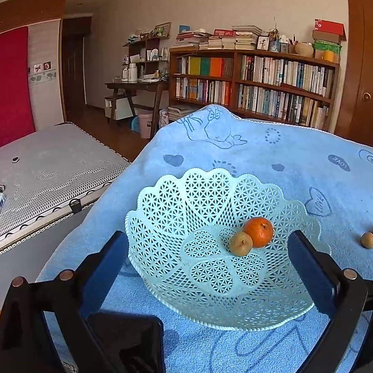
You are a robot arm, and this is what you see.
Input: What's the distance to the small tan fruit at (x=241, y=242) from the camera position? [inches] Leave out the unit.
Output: 8.5
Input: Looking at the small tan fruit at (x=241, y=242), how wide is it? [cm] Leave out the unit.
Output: 2.8
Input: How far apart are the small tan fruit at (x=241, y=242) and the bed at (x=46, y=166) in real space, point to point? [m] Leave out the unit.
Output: 1.390
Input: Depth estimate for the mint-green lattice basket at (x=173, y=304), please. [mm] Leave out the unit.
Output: 120
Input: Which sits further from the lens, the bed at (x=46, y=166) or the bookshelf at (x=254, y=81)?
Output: bookshelf
